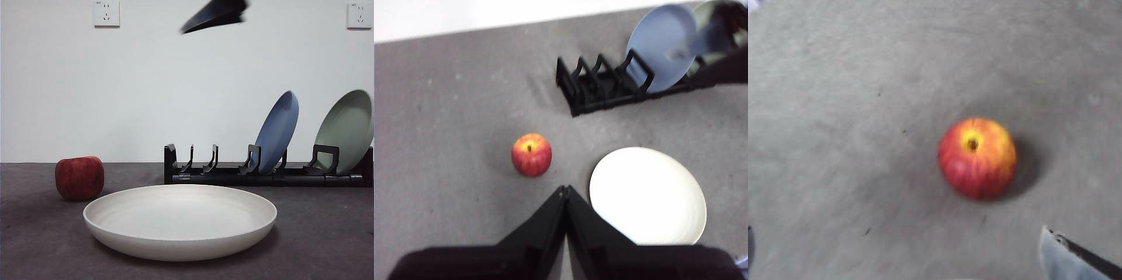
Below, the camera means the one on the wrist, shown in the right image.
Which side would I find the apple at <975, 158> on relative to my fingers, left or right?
Compared with the jaws, the apple at <975, 158> is off to the right.

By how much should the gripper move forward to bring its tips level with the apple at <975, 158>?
The approach-axis offset between the TCP and the apple at <975, 158> is 223 mm.

